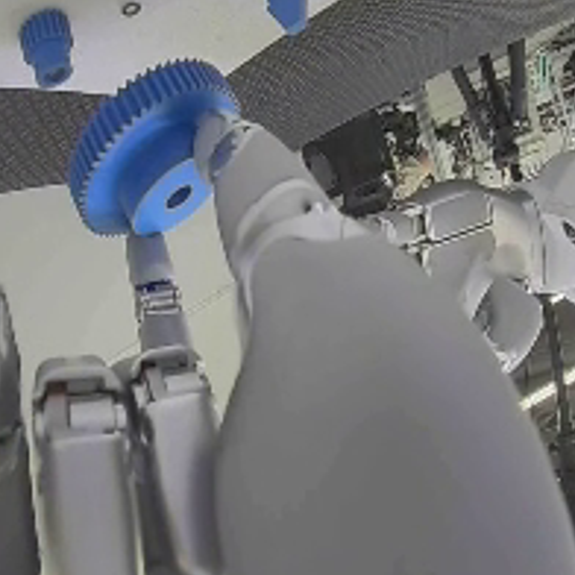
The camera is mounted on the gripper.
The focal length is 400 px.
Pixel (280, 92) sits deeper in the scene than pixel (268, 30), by 143 mm.
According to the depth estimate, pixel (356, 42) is 346 mm from the camera.
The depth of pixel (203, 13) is 200 mm.
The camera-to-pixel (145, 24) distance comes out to 184 mm.
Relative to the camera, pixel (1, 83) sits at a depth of 159 mm.
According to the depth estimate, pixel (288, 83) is 381 mm from the camera.
